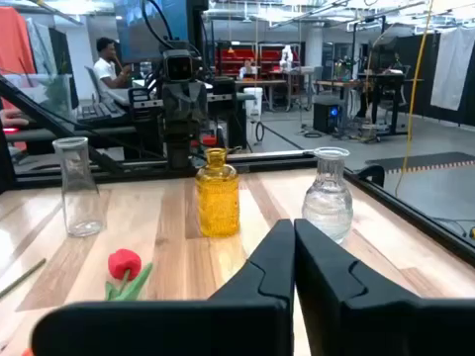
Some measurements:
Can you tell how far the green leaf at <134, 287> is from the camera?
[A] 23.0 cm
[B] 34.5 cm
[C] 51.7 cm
B
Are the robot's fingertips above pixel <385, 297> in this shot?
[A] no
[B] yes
B
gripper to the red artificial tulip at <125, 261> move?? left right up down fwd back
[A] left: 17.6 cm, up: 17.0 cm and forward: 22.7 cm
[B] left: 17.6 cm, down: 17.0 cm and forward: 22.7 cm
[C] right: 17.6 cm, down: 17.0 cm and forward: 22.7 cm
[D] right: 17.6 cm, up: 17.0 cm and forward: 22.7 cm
B
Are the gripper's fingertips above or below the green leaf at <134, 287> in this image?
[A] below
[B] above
B
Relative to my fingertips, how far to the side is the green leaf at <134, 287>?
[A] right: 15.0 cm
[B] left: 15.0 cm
B
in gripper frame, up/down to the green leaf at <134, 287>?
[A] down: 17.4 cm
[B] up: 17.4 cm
A
